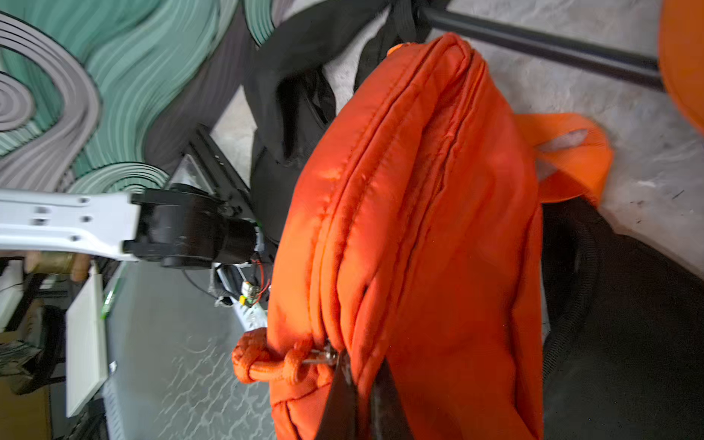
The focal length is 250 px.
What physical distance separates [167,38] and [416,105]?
1.790ft

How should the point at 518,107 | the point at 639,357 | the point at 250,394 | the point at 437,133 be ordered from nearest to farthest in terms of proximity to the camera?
the point at 437,133 < the point at 639,357 < the point at 518,107 < the point at 250,394

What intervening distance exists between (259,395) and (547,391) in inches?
13.00

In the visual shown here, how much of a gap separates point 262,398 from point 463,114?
39.1cm

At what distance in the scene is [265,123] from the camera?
15.48 inches

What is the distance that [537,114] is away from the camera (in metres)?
0.234

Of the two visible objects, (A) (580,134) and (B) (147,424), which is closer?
(A) (580,134)

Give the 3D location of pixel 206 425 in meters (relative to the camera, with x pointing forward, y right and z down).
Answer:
(0.377, -0.213, 0.280)

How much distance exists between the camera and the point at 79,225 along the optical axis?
0.821ft

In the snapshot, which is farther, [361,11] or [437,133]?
[361,11]

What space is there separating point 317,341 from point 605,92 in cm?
32.8

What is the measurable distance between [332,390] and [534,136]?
0.263 m

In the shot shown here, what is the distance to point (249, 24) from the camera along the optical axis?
1.662 feet

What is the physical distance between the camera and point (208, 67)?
50.4 centimetres

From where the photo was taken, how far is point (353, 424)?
63 millimetres

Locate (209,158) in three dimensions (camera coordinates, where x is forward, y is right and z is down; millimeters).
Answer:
(519, -288, -117)

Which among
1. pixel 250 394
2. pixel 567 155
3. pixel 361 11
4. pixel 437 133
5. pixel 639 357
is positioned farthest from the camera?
pixel 361 11

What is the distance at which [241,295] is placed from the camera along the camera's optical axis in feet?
1.299

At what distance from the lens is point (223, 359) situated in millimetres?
390

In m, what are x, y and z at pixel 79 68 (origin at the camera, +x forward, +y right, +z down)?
(0.405, -0.425, -0.220)

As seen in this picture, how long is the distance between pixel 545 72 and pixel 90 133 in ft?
2.270

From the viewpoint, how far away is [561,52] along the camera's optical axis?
0.840 ft
